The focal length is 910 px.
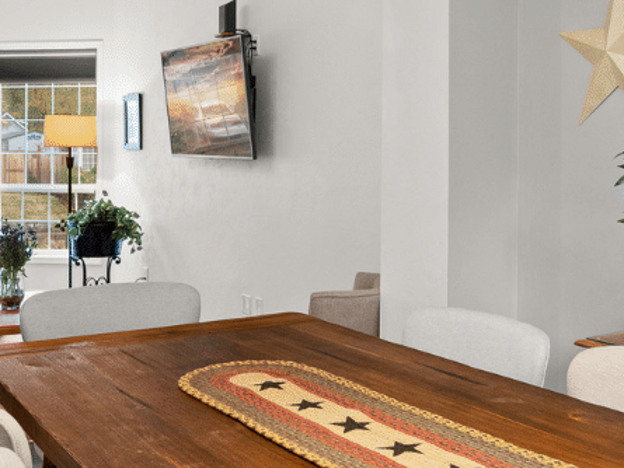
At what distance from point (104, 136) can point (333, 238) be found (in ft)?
11.6

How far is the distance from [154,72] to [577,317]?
4226 mm

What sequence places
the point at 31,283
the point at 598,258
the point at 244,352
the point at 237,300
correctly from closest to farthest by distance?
the point at 244,352, the point at 598,258, the point at 237,300, the point at 31,283

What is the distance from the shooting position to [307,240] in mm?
4823

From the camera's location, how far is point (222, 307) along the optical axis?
5.70 metres

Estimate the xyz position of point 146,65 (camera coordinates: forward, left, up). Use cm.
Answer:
(681, 118, 123)

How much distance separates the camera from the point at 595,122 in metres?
3.15

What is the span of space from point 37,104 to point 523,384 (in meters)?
6.90

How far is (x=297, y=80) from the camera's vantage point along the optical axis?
16.0 ft

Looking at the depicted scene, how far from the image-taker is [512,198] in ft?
11.5

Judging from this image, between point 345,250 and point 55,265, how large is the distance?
4025 millimetres

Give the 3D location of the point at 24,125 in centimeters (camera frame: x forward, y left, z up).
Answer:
(800, 240, 91)

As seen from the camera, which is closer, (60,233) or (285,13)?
(285,13)

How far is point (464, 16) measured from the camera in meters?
3.36

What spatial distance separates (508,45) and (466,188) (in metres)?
0.60

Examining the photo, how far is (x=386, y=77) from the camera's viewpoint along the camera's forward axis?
3.69 m

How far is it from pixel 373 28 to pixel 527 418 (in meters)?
2.97

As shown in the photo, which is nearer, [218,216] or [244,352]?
[244,352]

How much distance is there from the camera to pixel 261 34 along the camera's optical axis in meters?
5.23

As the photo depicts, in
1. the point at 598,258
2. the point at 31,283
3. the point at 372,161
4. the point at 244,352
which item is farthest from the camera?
the point at 31,283

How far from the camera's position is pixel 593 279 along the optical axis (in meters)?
3.19

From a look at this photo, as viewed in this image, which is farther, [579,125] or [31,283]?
[31,283]

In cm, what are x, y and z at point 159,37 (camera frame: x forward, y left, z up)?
(661, 106, 139)
